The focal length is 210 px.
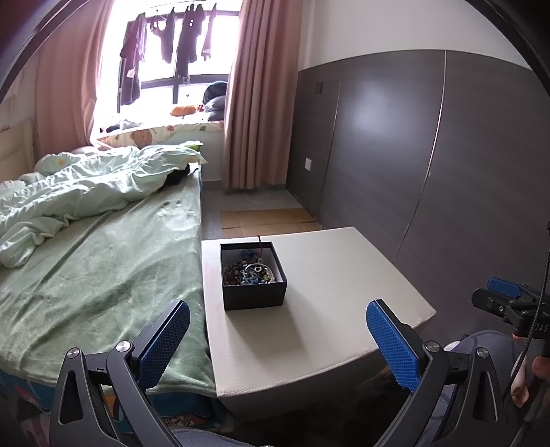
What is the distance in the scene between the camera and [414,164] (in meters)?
0.685

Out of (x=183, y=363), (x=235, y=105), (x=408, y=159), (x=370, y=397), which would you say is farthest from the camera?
(x=235, y=105)

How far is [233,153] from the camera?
5.383 ft

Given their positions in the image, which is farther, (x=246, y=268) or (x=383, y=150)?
(x=383, y=150)

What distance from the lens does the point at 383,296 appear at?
0.385 meters

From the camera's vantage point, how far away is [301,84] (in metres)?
1.438

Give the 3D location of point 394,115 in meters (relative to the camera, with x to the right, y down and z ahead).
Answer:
(0.523, -0.551, 0.714)

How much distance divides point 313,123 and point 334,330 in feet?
4.870

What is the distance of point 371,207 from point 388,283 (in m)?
0.659

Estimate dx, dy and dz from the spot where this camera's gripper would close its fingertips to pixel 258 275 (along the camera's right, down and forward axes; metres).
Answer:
(-0.033, 0.031, 0.249)

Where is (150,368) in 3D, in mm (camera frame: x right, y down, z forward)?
(-49, 51, 61)

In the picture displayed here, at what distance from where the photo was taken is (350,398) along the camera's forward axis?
0.546 m

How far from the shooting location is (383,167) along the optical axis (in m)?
0.857

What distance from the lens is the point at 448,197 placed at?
1.827 feet

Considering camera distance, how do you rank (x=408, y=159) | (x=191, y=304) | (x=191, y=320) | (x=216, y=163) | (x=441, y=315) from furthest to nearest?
1. (x=216, y=163)
2. (x=408, y=159)
3. (x=441, y=315)
4. (x=191, y=304)
5. (x=191, y=320)

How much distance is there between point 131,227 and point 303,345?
545mm

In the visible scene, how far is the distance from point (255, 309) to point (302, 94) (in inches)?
69.33

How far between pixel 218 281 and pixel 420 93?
38.11 inches

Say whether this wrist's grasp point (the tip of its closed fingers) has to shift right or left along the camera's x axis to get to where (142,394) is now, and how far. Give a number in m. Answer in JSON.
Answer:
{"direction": "left", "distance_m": 0.041}

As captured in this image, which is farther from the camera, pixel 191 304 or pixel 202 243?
pixel 202 243

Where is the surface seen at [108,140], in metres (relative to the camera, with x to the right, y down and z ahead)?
(-1.483, -0.866, 1.268)

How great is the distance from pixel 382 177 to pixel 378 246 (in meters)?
0.336

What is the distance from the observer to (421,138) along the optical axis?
615mm

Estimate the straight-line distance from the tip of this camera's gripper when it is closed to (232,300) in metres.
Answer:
0.212

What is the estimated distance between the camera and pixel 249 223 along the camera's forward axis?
1.455 m

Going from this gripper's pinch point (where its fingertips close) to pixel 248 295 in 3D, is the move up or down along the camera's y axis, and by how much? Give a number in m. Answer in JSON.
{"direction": "down", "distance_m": 0.054}

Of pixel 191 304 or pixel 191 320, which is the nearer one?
pixel 191 320
